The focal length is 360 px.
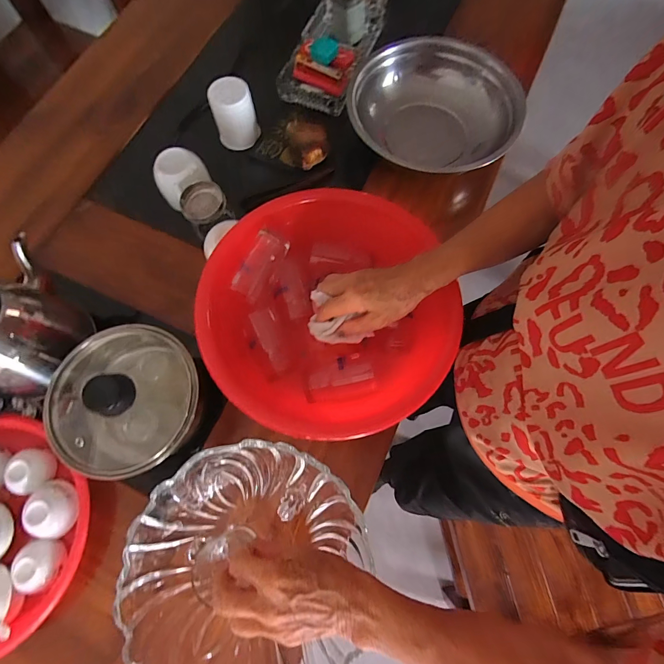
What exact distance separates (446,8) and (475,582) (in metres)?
1.268

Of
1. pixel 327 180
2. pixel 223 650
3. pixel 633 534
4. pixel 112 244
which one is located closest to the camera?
pixel 633 534

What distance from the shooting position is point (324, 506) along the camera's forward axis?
1.292 ft

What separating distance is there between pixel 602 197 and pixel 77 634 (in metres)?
0.678

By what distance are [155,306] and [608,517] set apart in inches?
21.59

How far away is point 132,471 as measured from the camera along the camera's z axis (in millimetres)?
368

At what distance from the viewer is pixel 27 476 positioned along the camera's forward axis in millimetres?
422

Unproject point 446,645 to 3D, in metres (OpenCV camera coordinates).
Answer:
(0.084, 0.228, 0.259)

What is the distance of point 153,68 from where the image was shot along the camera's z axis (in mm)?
655

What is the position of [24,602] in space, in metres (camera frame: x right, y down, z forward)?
(-0.349, 0.307, 0.405)

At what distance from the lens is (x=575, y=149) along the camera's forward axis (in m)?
0.298

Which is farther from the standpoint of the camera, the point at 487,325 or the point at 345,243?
the point at 345,243

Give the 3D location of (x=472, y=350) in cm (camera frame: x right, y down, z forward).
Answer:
(16.3, 2.2, 41.5)

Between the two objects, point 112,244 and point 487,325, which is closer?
point 487,325

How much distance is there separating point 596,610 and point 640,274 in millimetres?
808

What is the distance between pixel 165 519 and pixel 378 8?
88.7cm

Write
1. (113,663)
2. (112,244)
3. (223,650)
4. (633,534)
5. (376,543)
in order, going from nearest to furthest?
(633,534), (223,650), (113,663), (112,244), (376,543)

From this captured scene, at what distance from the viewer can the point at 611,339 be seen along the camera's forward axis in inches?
9.13

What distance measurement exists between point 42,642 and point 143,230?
0.523 meters

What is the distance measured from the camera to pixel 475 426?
0.398 metres

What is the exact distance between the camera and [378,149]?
1.665 feet

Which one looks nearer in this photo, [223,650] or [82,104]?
[223,650]

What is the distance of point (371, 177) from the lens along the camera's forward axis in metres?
0.587
